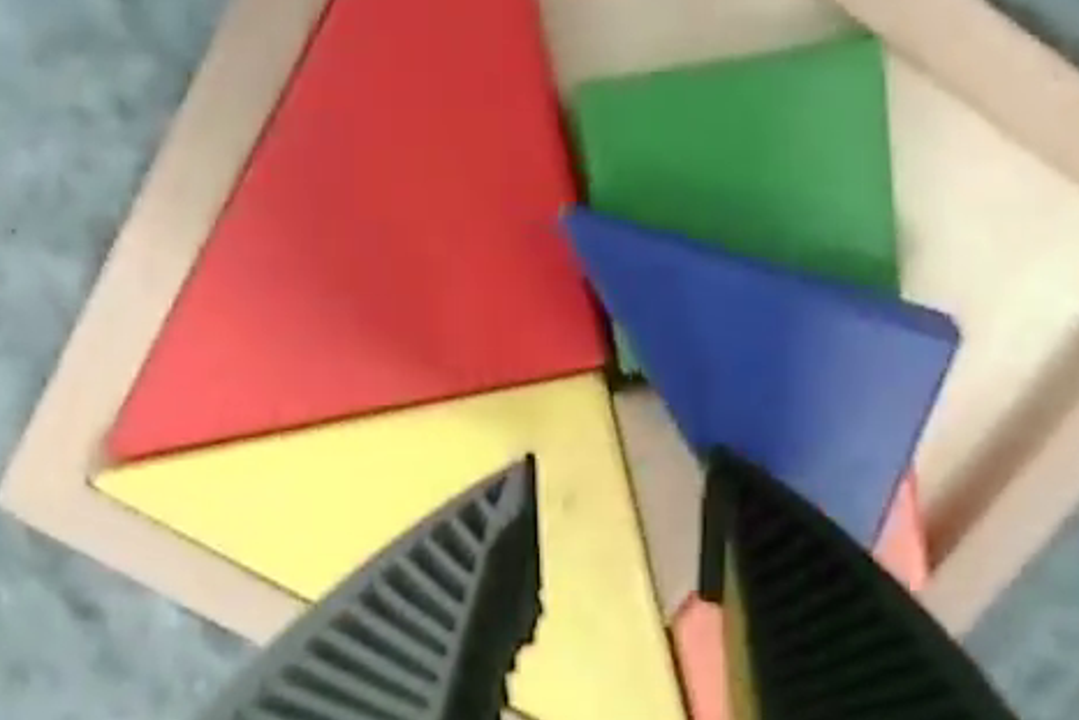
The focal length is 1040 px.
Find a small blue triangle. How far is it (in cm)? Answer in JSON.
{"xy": [793, 369], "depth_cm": 12.3}
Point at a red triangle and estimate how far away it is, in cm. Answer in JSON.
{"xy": [385, 265], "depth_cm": 12.7}
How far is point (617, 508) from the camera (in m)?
0.137
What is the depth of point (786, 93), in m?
0.120
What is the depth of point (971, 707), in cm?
8.8
